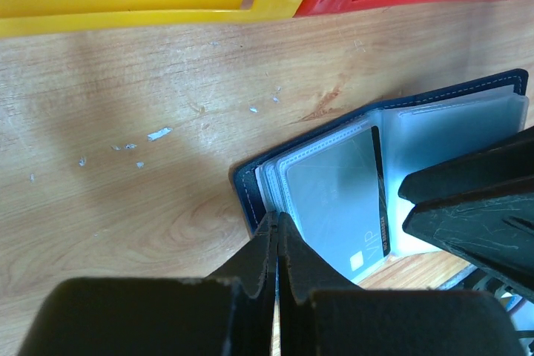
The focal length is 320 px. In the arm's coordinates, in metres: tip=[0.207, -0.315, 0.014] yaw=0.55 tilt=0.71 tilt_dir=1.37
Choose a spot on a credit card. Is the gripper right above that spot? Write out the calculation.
Credit card: pixel (331, 194)
Spot straight below the gripper: (268, 211)
Gap right in the image ~ 0.028 m
Gap up in the image ~ 0.007 m
Image right, in the arm's axes = (cos(yaw), sin(yaw)) = (cos(0.55), sin(0.55)) = (0.853, 0.523)
Image up, in the arm's axes = (-sin(yaw), cos(yaw)) = (-0.523, 0.853)
Move = gap right * image right + gap up * image up = 0.028 * (0.853, 0.523) + 0.007 * (-0.523, 0.853) = (0.020, 0.021) m
Goal = tip + move = (0.207, -0.315) + (0.020, 0.021) = (0.227, -0.294) m
Distance to move = sqrt(0.020**2 + 0.021**2) = 0.029 m
Lined up (within 0.02 m)? 0.029 >= 0.02, so no
